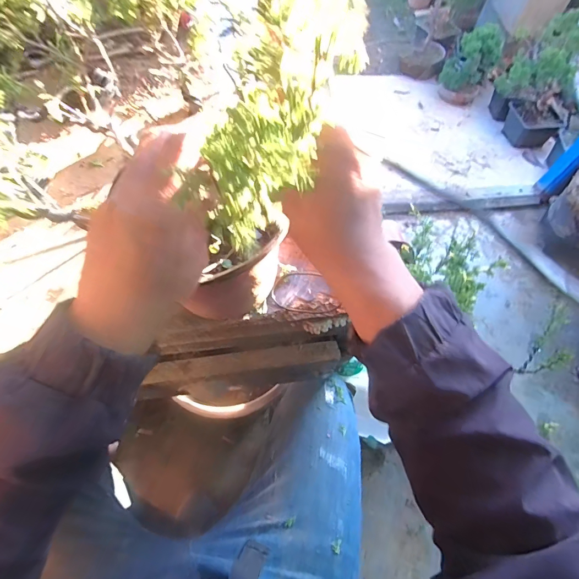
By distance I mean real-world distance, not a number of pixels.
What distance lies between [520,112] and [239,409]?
1500 millimetres

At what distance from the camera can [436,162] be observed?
133.9 cm

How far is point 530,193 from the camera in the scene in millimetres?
1219

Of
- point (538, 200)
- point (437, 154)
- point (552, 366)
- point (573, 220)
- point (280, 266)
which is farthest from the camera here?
point (437, 154)

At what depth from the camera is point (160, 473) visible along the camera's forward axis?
2.725 feet

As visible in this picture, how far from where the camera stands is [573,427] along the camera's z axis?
0.916 metres

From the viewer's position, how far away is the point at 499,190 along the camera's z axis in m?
1.247

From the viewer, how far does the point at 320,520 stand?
47.3 cm

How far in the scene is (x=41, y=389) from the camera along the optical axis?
0.651 ft

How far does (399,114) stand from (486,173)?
0.435 meters

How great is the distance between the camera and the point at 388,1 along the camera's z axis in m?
1.925

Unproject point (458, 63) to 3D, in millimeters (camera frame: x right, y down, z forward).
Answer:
(679, -910, 1452)

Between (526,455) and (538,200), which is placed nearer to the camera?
(526,455)

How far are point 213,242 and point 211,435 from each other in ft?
2.324

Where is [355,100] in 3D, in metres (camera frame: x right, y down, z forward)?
(0.272, -0.780, 1.491)

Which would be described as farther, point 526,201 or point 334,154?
point 526,201

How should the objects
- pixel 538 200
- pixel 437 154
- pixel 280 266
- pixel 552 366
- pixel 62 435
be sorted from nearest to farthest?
1. pixel 62 435
2. pixel 280 266
3. pixel 552 366
4. pixel 538 200
5. pixel 437 154

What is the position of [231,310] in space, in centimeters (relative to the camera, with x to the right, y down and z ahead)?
(-5.7, 2.0, 35.3)

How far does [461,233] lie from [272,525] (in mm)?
1033

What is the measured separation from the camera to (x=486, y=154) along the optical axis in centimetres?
136.9

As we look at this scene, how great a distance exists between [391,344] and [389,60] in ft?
6.106

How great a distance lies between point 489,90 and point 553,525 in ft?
5.846

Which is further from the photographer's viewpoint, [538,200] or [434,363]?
[538,200]
